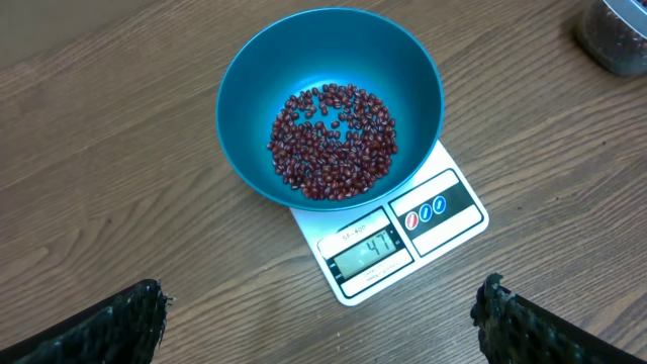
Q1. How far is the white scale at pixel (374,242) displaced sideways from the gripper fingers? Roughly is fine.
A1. right by 0.04 metres

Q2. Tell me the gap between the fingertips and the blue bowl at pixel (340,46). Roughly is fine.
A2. around 0.25 metres

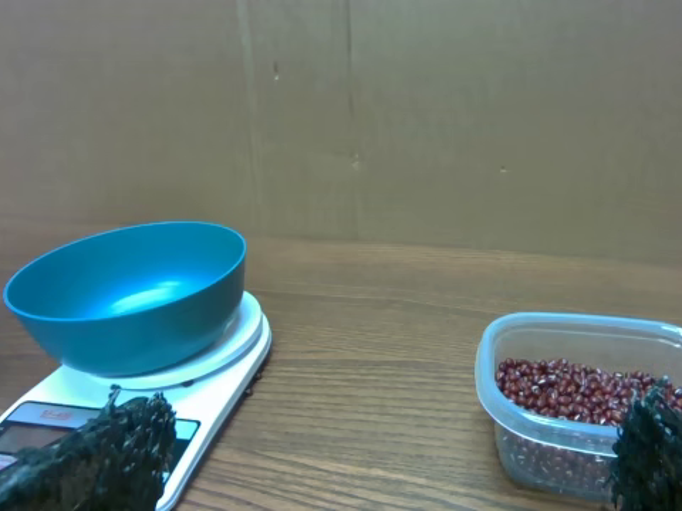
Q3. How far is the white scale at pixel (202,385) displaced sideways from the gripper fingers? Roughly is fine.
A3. left by 0.15 metres

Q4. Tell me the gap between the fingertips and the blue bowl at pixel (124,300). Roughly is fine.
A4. around 0.40 metres

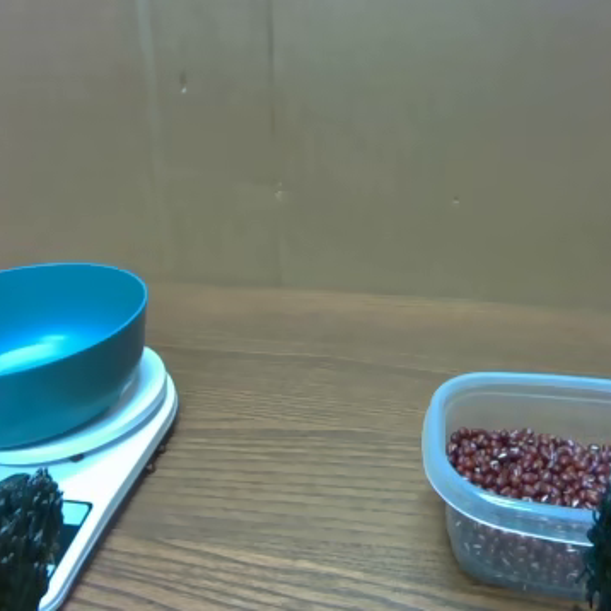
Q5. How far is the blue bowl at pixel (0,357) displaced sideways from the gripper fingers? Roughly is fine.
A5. left by 0.25 metres

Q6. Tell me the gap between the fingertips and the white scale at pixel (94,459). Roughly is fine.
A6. around 0.30 metres

